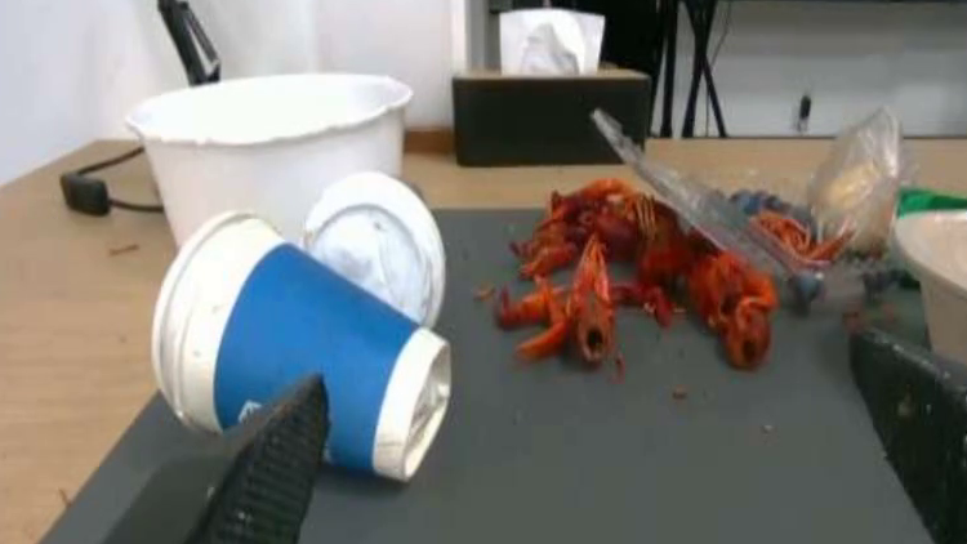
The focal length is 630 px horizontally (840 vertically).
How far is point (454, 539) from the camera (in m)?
0.281
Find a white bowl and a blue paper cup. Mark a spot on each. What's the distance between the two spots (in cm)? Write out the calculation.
White bowl: pixel (255, 146), depth ≈ 43.6 cm
Blue paper cup: pixel (250, 316), depth ≈ 29.4 cm
Offset across the image ≈ 10.8 cm
Depth offset = 43.6 − 29.4 = 14.2 cm
Total distance = √(offset across the image² + depth offset²) = √(10.8² + 14.2²) = 17.8 cm
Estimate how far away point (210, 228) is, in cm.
30.6
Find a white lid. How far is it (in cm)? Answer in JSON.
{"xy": [371, 230], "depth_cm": 35.8}
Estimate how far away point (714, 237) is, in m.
0.414
